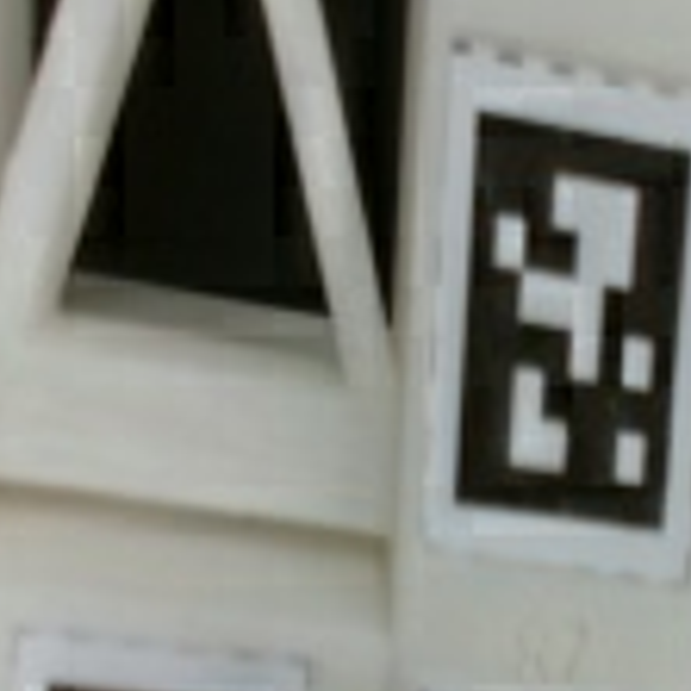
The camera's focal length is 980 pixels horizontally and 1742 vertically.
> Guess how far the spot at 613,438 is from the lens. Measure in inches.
3.5 in.
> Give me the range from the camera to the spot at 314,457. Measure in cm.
9.5 cm.
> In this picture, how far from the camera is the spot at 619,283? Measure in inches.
3.4 in.
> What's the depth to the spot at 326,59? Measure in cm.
9.4 cm.
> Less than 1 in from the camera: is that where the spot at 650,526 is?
No.
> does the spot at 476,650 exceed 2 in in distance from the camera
Yes.
